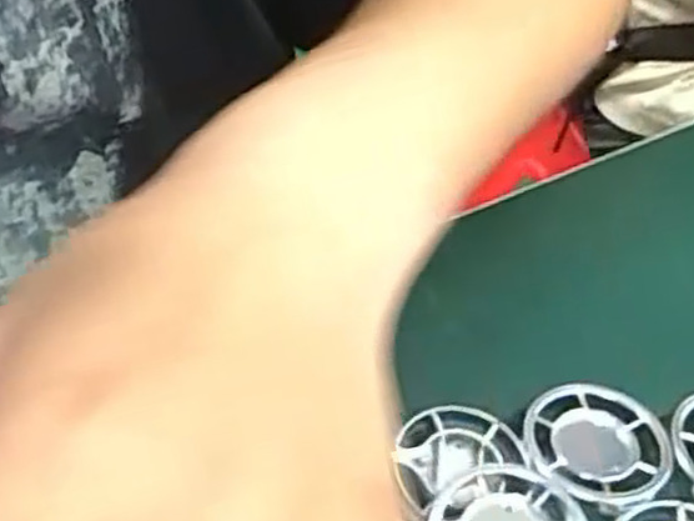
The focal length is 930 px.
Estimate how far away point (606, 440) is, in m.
0.256
